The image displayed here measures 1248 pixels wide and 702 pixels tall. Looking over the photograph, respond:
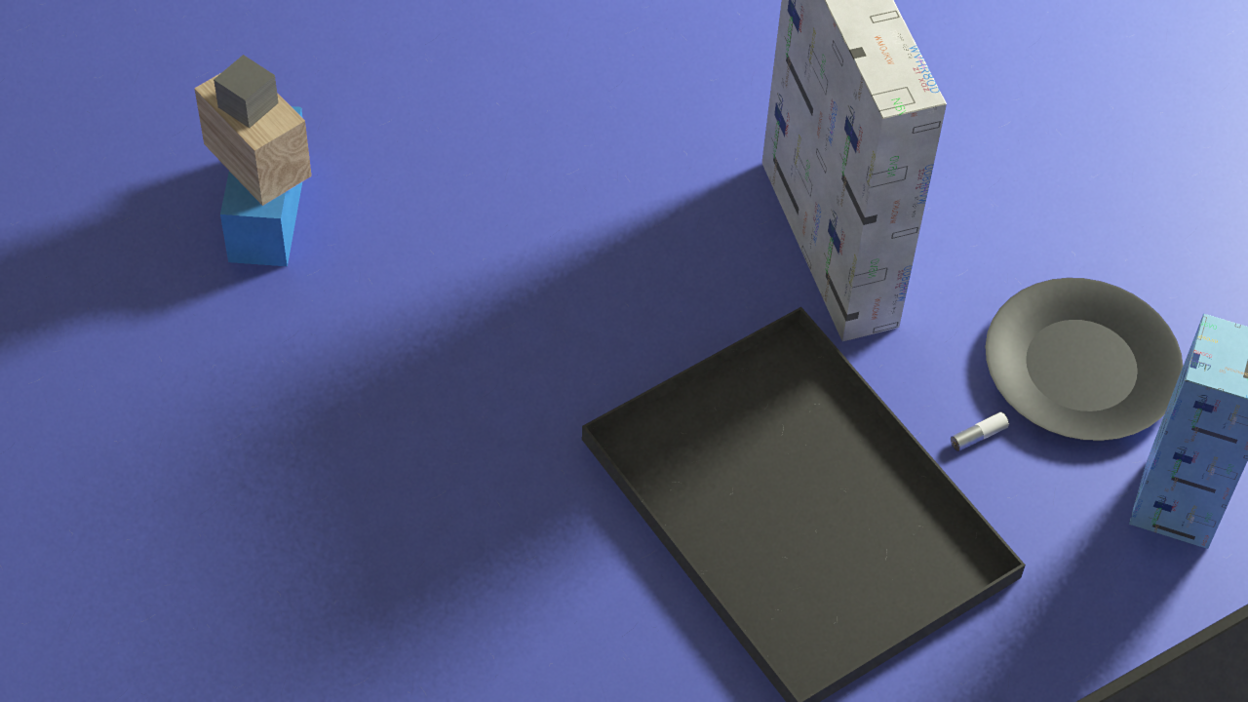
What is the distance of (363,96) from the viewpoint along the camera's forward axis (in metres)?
2.259

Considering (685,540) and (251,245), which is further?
(251,245)

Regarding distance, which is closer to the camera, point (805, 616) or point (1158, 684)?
point (1158, 684)

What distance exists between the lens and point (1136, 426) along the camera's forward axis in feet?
6.752

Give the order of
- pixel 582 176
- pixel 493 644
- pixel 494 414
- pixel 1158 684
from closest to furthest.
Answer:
pixel 1158 684 → pixel 493 644 → pixel 494 414 → pixel 582 176

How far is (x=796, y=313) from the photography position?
6.922 feet

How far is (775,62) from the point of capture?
83.12 inches

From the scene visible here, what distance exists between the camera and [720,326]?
6.965ft

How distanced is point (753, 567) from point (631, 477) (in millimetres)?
130

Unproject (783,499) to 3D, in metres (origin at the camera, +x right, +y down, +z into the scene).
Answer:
(0.131, 0.123, 2.021)

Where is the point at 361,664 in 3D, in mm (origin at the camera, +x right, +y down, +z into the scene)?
(-206, 246, 1926)

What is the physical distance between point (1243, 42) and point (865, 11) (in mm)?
562

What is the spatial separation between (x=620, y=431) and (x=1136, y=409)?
43.7cm

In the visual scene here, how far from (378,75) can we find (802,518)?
0.603 meters

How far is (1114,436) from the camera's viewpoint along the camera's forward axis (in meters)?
2.051

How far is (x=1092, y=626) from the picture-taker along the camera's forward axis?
1.965 metres

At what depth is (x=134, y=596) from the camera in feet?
6.411
